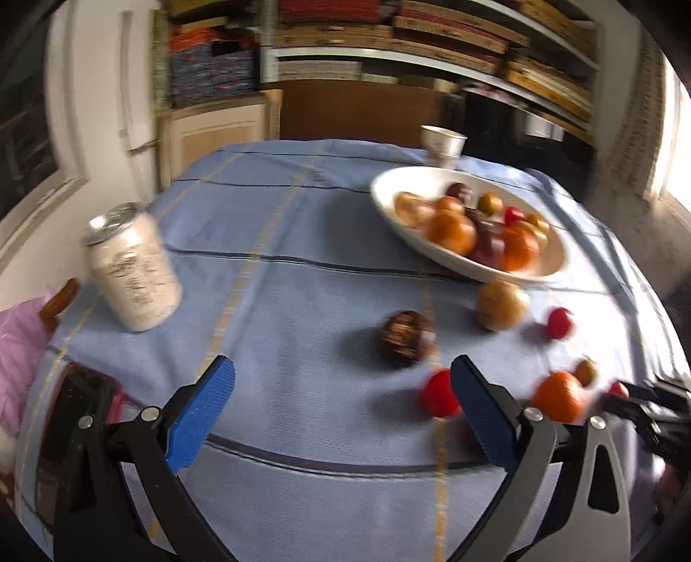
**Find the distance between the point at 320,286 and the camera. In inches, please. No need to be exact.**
about 9 inches

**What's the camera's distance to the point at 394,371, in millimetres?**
about 169 millimetres

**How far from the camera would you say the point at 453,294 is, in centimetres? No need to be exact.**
about 22 centimetres

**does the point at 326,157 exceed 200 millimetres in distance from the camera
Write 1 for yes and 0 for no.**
1

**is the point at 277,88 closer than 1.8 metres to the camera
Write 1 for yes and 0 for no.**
1

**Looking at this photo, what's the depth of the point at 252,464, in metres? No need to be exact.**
about 0.12 metres

